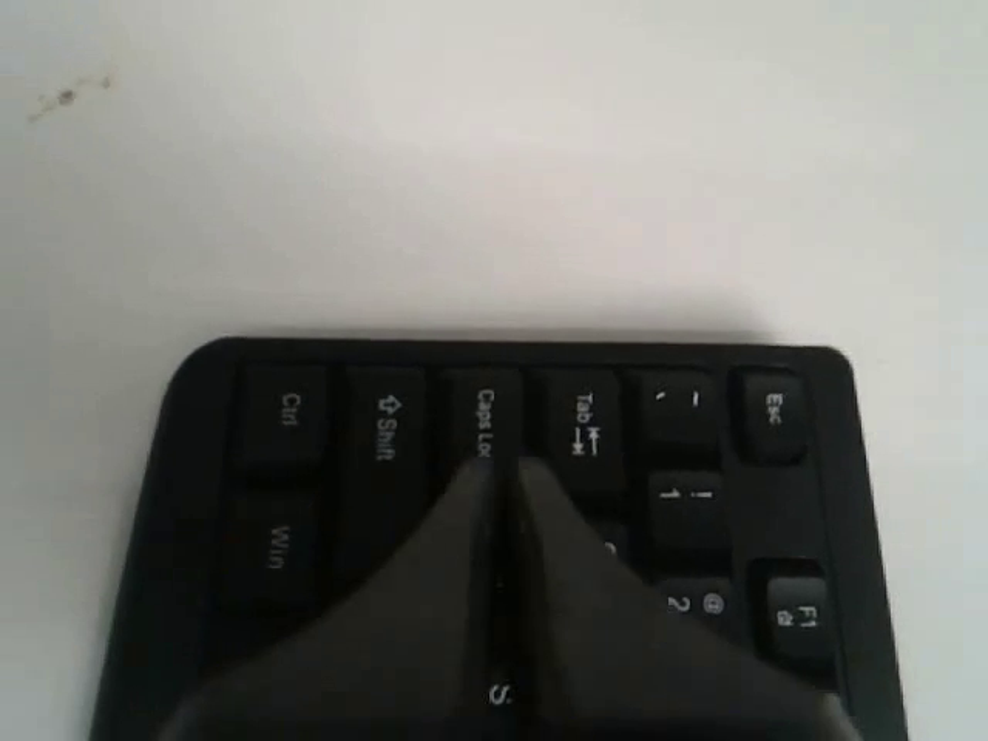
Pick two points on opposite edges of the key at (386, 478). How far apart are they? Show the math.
Actual span ~ 1.5 cm
Edge pixels: (344, 474), (427, 482)
Apparent span = sqrt((427 - 344)**2 + (482 - 474)**2) = 83 px
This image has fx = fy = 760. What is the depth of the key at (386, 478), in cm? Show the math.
Depth = focal length * actual span / apparent span = 760 * 1.5 / 83 = 13.7 cm
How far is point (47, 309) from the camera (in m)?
0.166
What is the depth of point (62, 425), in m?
0.158
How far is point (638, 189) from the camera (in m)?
0.188
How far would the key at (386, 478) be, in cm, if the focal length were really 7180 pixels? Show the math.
Depth = focal length * actual span / apparent span = 7180 * 1.5 / 83 = 129.8 cm
